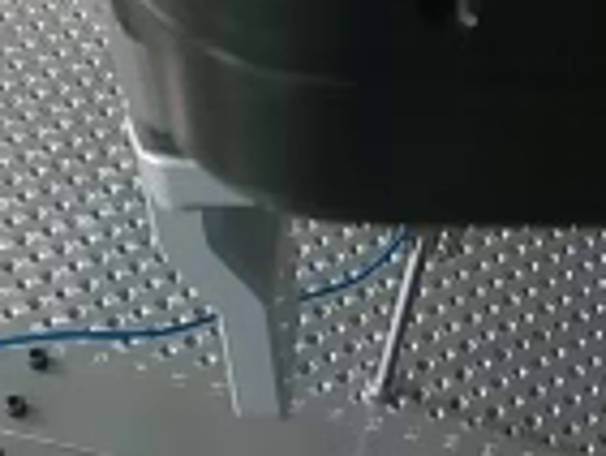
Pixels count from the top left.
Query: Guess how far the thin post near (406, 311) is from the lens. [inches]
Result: Approx. 24.4in.
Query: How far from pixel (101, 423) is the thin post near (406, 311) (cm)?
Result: Approx. 15.5cm.
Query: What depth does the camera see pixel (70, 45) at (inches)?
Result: Approx. 32.2in.
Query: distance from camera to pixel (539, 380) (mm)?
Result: Approx. 680mm.
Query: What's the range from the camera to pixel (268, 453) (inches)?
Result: Approx. 24.7in.
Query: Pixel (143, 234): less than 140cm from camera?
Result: Yes.
